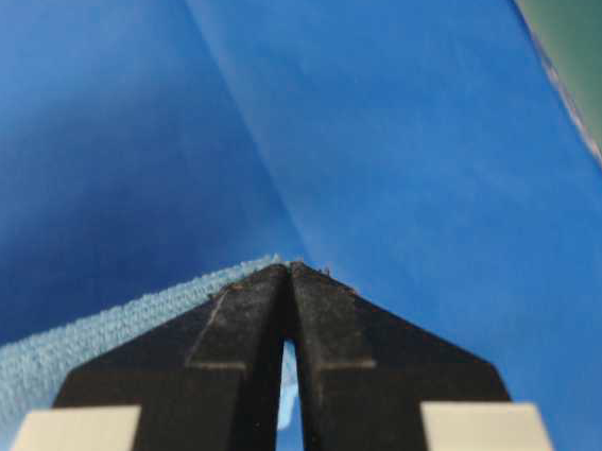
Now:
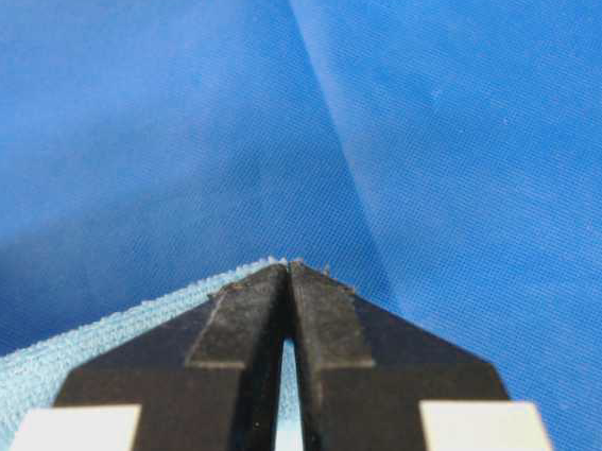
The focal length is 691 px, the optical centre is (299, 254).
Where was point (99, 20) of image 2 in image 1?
[35, 16]
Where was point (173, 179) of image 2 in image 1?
[106, 131]
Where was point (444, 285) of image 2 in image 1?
[314, 192]
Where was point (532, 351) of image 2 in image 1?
[382, 233]
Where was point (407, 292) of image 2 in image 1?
[288, 199]
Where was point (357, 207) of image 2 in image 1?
[246, 141]
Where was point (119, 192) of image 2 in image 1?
[65, 143]
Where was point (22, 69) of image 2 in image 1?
out of view
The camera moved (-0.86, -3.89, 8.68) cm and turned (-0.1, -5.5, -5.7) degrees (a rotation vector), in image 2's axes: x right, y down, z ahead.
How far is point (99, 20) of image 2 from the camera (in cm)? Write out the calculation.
Match in image 1: (35, 16)
Lens distortion: small
Without the rotation = (35, 16) rotated by (0.1, 5.5, 5.7) degrees = (132, 1)
Parallax in x = 132 - 99 = 33 px
Pixels from centre = 132 - 299 = -167 px
Depth = (focal length * move right - pixels from centre * move ahead) / parallax = (691 * (-0.86) - (-167) * 8.68) / 33 = (-594.26 - (-1449.56)) / 33 = 855.3 / 33 = 25.9 cm
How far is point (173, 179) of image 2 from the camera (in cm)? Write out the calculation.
Match in image 1: (106, 131)
Lens distortion: small
Without the rotation = (106, 131) rotated by (0.1, 5.5, 5.7) degrees = (189, 117)
Parallax in y = 117 - 179 = -62 px
Pixels from centre = 117 - 254 = -137 px
Depth = (focal length * move down - pixels from centre * move ahead) / parallax = (691 * (-3.89) - (-137) * 8.68) / (-62) = (-2687.99 - (-1189.16)) / (-62) = -1498.83 / (-62) = 24.2 cm
